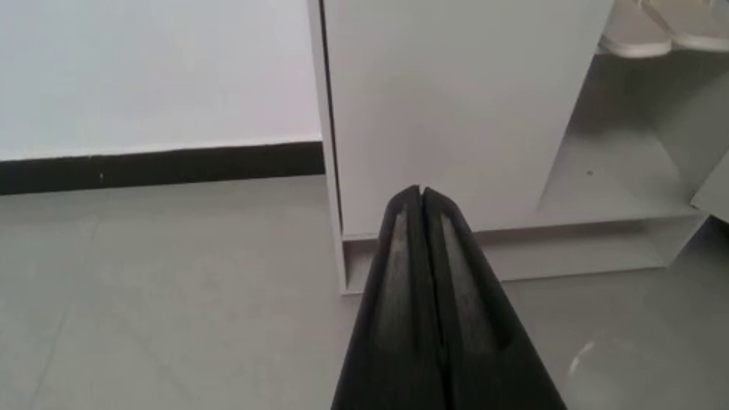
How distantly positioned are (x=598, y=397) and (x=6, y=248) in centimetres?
87.8

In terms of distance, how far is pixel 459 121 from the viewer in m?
0.470

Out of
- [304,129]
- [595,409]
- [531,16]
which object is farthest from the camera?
[304,129]

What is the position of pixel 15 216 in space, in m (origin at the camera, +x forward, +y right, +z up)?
(0.783, -0.555, -0.018)

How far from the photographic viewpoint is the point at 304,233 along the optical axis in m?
0.754

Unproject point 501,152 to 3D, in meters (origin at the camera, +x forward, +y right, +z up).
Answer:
(0.506, 0.143, 0.055)

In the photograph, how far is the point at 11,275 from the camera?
0.719 meters

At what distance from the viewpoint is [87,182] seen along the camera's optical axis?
797mm

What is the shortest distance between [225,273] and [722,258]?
0.766m

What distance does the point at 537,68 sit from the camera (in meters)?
0.434

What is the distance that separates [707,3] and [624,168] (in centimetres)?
21.9

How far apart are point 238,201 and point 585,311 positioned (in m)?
0.557

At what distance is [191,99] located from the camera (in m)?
0.723

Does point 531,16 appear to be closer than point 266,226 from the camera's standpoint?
Yes

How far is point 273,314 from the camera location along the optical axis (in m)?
0.676

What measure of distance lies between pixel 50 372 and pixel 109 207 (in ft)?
0.871

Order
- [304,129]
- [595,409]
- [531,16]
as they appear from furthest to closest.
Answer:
[304,129] > [595,409] > [531,16]

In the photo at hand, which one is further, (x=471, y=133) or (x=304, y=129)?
(x=304, y=129)

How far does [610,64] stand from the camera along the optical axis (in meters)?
0.781

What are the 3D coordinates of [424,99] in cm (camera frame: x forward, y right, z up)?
(44.6, 5.5, 9.7)

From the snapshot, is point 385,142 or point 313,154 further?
point 313,154

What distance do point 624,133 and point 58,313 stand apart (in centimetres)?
85.3

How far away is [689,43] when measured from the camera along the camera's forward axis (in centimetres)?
47.3
